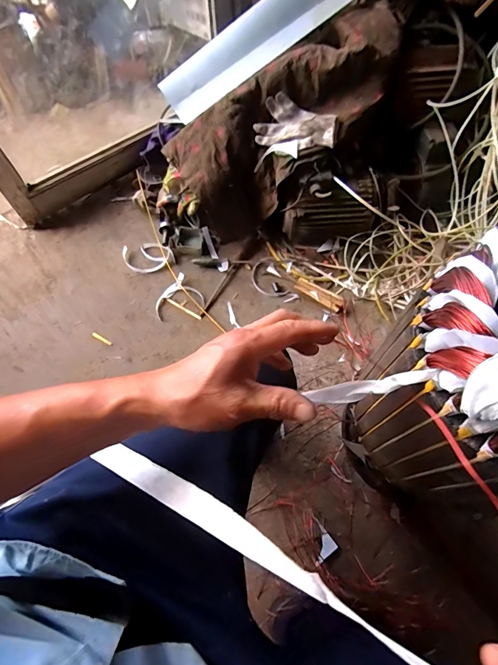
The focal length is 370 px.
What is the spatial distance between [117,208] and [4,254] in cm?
34.2

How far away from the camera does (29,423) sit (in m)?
0.276

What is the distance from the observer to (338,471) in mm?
786

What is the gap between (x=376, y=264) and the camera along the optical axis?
1.006 m

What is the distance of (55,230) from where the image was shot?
1109mm

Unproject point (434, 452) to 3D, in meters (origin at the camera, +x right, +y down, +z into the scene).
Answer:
(0.168, 0.109, 0.338)

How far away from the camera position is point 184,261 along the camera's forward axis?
3.456 feet

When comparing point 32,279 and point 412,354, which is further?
point 32,279

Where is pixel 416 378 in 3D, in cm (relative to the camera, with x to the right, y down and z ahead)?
(13.9, 3.8, 30.9)

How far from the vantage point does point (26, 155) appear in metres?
1.170

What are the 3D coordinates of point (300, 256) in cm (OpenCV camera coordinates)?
(14.3, -21.4, 104.6)

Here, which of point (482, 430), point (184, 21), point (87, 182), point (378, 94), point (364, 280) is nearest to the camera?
point (482, 430)

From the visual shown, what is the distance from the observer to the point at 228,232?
1.022 meters

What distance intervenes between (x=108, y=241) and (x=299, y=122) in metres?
0.609

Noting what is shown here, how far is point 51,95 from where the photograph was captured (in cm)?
94.0

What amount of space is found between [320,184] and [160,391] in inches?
30.72

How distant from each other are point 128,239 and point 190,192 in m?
0.254

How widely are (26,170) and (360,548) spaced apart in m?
1.395

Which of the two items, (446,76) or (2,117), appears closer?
(446,76)

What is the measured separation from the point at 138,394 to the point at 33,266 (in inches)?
39.08

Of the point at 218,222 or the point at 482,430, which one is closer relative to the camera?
the point at 482,430

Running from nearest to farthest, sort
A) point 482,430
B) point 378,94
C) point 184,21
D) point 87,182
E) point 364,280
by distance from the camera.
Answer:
point 482,430, point 378,94, point 364,280, point 87,182, point 184,21

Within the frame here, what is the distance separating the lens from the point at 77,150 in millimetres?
1247
